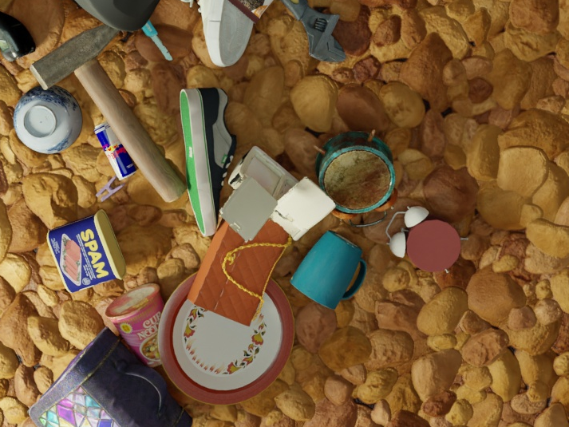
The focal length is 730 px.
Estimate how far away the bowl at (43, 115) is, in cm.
117.3
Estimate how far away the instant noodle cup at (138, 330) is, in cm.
118.7
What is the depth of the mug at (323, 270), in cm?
116.0
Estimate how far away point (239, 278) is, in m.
1.12
